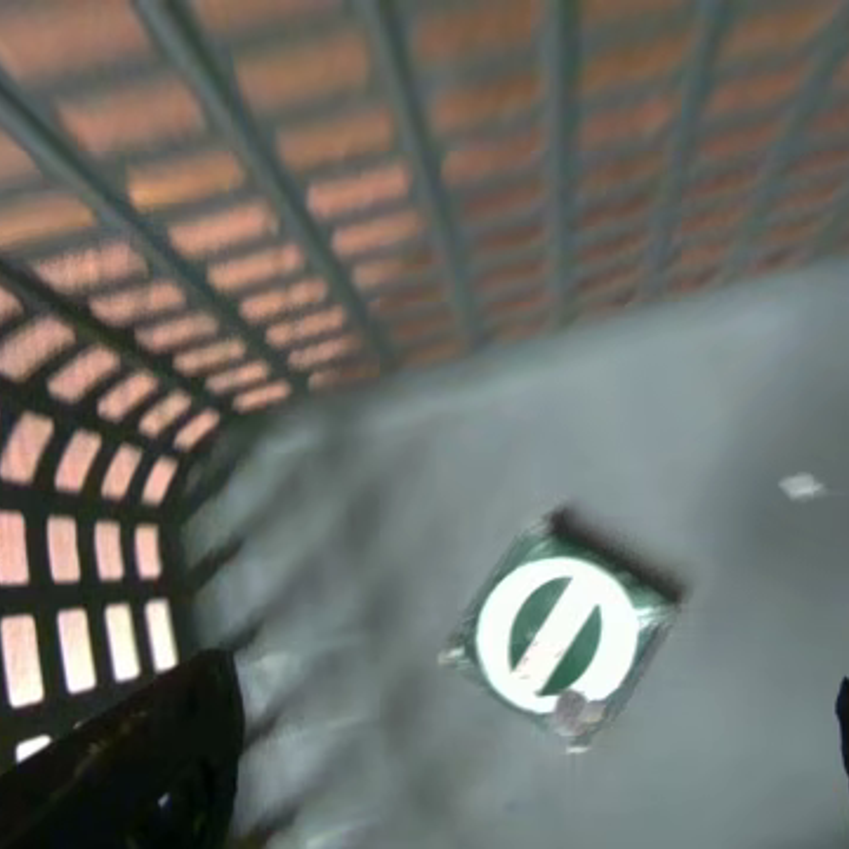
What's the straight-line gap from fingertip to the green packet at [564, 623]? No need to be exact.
20 cm
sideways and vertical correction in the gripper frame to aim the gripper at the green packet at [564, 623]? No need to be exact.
1 cm to the right, 12 cm down
